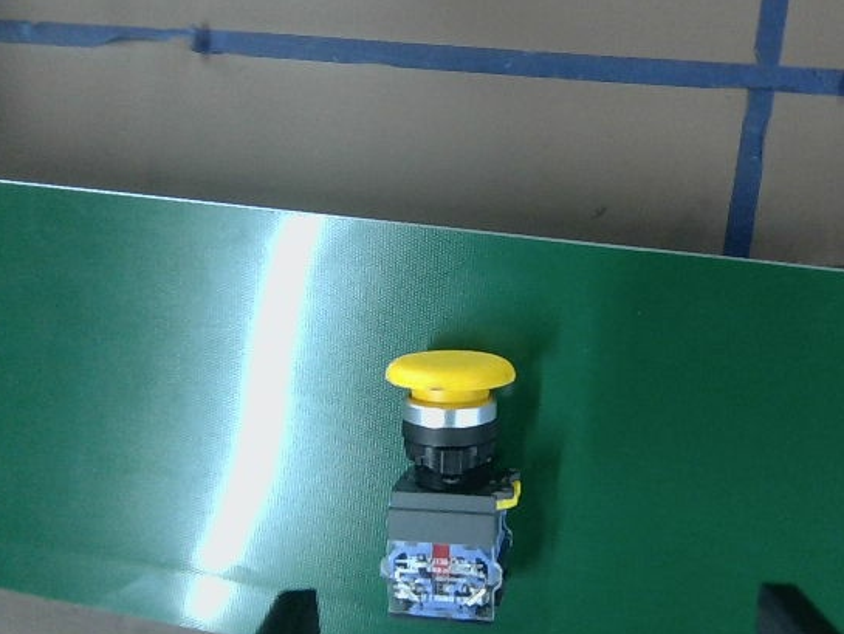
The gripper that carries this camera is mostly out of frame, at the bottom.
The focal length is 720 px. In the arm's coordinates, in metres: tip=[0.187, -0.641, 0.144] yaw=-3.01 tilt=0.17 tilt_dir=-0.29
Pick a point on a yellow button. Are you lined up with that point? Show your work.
Yellow button: pixel (451, 379)
Going straight down, the gripper lands at: (554, 517)
Offset right in the picture ≈ -0.028 m
Offset up in the picture ≈ 0.048 m
Picture right, in the arm's axes = (cos(yaw), sin(yaw)) = (cos(-3.01), sin(-3.01)) = (-0.991, -0.131)
Picture up, in the arm's axes = (-sin(yaw), cos(yaw)) = (0.131, -0.991)
Move = offset right * picture right + offset up * picture up = -0.028 * (-0.991, -0.131) + 0.048 * (0.131, -0.991) = (0.034, -0.044) m
Goal = tip + move = (0.187, -0.641) + (0.034, -0.044) = (0.221, -0.685) m
Distance to move = sqrt(0.034^2 + (-0.044)^2) = 0.056 m
Lined up (within 0.02 m)? 0.056 >= 0.02, so no
